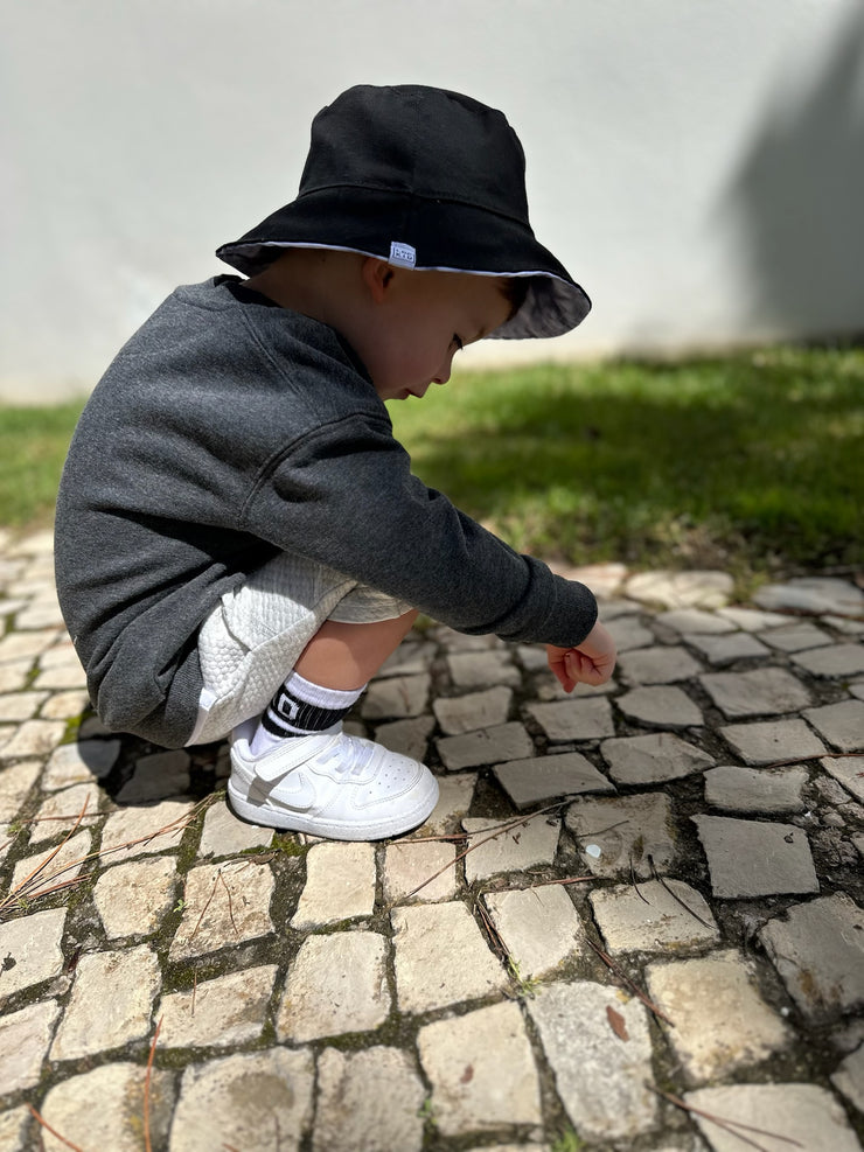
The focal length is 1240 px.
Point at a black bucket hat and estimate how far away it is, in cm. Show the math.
Position in the image: (419, 200)
Endpoints: (307, 158), (587, 298)
Size in pixels = √((587 - 307)² + (298 - 158)²) = 313 px
Physical size ≈ 22.4 cm
Depth = focal length × physical size / size in pixels = 1240 × 22.4 / 313 = 88.7 cm
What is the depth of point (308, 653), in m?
1.021
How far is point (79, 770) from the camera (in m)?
1.203
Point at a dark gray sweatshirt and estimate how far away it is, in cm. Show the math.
Position in the image: (251, 491)
Endpoints: (64, 473), (587, 590)
Size in pixels = √((587 - 64)² + (590 - 473)²) = 536 px
Physical size ≈ 39.5 cm
Depth = focal length × physical size / size in pixels = 1240 × 39.5 / 536 = 91.4 cm
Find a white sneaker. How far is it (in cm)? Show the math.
Position in the image: (328, 787)
Endpoints: (232, 775), (436, 798)
Size in pixels = √((436 - 232)² + (798 - 775)²) = 205 px
Physical size ≈ 17.2 cm
Depth = focal length × physical size / size in pixels = 1240 × 17.2 / 205 = 104.0 cm
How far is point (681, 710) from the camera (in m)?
1.207
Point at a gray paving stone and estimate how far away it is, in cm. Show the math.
Position in the image: (597, 1058)
Endpoints: (568, 984), (631, 1138)
Size in pixels = √((631 - 568)² + (1138 - 984)²) = 166 px
Physical size ≈ 11.0 cm
Depth = focal length × physical size / size in pixels = 1240 × 11.0 / 166 = 82.2 cm
